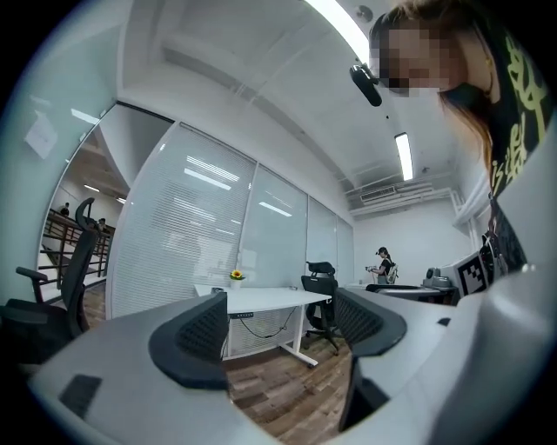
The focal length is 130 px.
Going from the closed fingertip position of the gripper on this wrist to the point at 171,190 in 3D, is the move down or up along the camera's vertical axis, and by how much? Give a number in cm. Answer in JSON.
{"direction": "up", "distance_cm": 35.6}

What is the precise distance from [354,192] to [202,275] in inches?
161.57

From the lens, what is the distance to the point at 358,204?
3.630 m

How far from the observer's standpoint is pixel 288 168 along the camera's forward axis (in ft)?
6.870

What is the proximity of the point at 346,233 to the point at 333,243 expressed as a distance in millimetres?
880

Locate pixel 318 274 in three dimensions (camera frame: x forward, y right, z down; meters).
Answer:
(2.161, 0.681, 0.878)

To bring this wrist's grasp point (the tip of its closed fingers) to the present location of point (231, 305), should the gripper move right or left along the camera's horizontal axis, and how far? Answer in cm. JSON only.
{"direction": "left", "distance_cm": 28.2}

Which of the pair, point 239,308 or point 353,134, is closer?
point 239,308

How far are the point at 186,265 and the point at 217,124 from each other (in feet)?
5.471

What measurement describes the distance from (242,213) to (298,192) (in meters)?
1.115

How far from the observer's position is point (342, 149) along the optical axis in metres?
2.371

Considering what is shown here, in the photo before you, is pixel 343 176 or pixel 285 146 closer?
pixel 285 146

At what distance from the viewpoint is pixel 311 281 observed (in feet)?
4.926

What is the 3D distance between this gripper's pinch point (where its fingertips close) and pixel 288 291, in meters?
1.434

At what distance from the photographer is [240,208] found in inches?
55.99

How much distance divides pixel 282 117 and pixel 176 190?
7.343 feet

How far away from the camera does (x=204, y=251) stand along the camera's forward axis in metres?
1.093

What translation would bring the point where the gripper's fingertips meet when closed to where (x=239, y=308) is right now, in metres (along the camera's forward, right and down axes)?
(0.522, -0.230, 0.410)

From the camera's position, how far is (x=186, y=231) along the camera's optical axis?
101.4cm

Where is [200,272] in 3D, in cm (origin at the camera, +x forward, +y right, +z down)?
(102.8, -71.1, 43.3)

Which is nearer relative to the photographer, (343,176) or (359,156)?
(359,156)

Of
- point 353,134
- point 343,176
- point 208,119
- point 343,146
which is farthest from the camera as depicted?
point 343,176

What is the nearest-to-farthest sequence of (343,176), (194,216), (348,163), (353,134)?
(194,216) → (353,134) → (348,163) → (343,176)

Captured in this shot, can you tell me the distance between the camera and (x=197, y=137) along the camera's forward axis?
1172 mm

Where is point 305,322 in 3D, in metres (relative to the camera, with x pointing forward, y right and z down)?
(1.684, 0.390, 1.495)

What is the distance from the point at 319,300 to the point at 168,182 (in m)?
1.743

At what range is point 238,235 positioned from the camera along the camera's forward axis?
1343 mm
